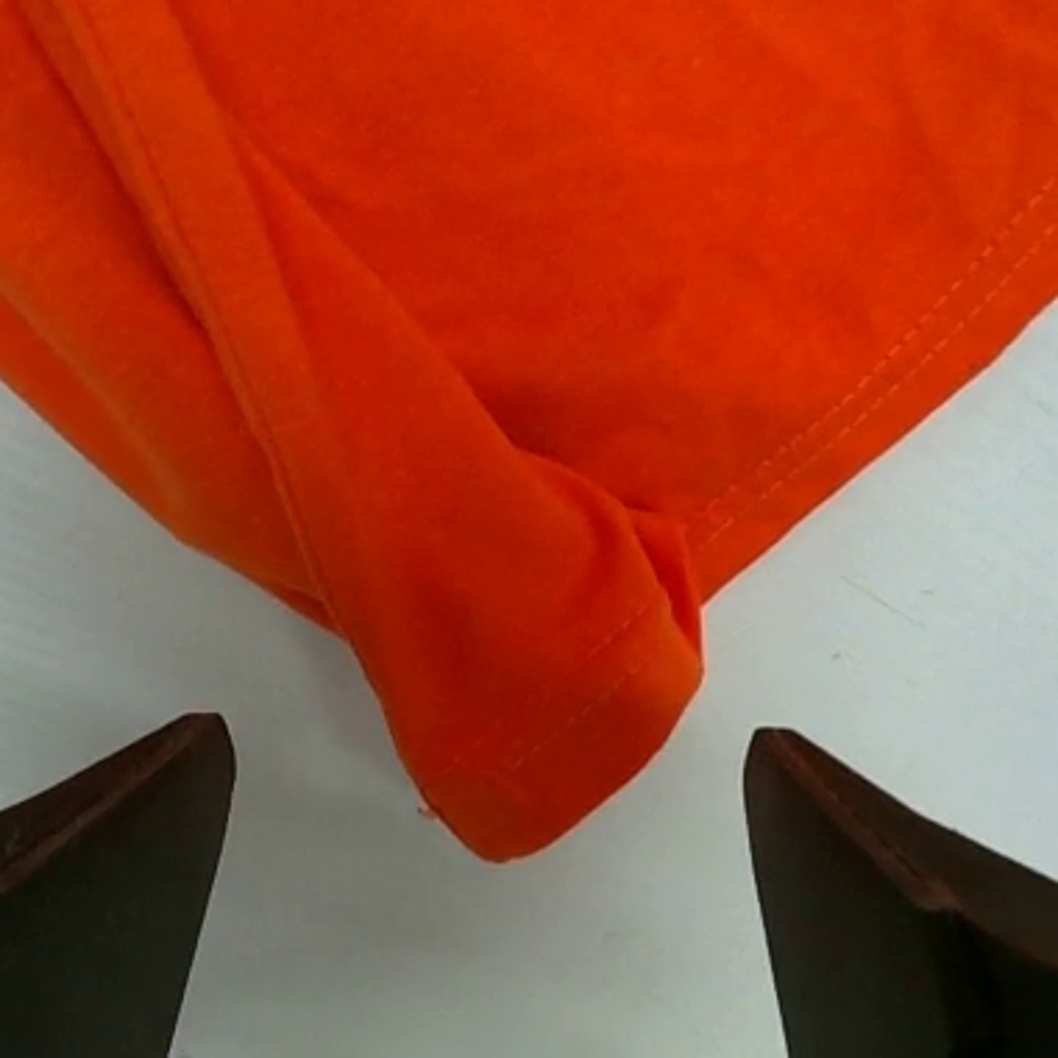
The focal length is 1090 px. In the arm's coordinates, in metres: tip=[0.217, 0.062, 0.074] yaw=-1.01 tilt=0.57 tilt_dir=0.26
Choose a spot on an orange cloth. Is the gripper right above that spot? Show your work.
Orange cloth: pixel (477, 285)
Spot straight below the gripper: (458, 673)
Error right in the image ≈ 0.008 m
Error up in the image ≈ 0.058 m
Image right, in the arm's axes = (cos(yaw), sin(yaw)) = (cos(-1.01), sin(-1.01)) = (0.532, -0.847)
Image up, in the arm's axes = (-sin(yaw), cos(yaw)) = (0.847, 0.532)
Move = error right · image right + error up · image up = 0.008 · (0.532, -0.847) + 0.058 · (0.847, 0.532) = (0.053, 0.024) m
Target = tip + move = (0.217, 0.062) + (0.053, 0.024) = (0.270, 0.086) m
Distance to move = √(0.053² + 0.024²) = 0.058 m
Lined up (within 0.02 m)? 0.058 ≥ 0.02, so no
